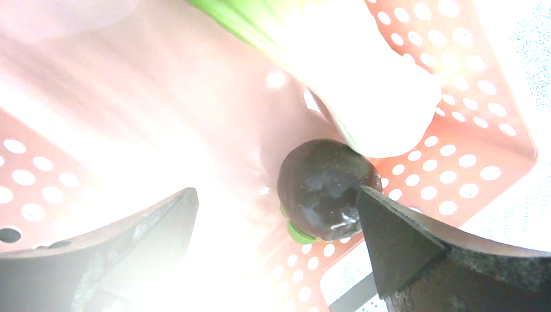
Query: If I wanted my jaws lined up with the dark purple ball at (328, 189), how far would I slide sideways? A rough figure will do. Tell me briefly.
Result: Close to 3 centimetres right.
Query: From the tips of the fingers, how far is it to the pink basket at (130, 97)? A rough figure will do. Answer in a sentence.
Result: Distance is 11 centimetres.
